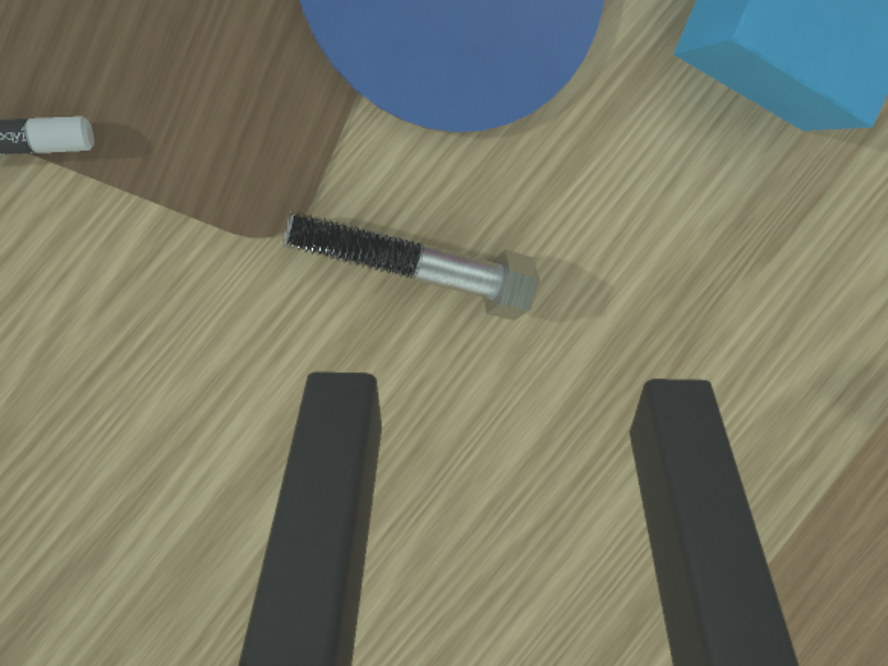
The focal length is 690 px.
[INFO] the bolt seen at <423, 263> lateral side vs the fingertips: Left
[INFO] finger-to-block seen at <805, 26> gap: 167 mm
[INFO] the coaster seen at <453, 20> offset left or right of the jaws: 13 mm left
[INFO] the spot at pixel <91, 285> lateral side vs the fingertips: Left
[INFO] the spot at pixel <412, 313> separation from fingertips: 116 mm
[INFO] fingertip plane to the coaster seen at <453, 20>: 137 mm
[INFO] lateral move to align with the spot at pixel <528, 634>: 13 mm right
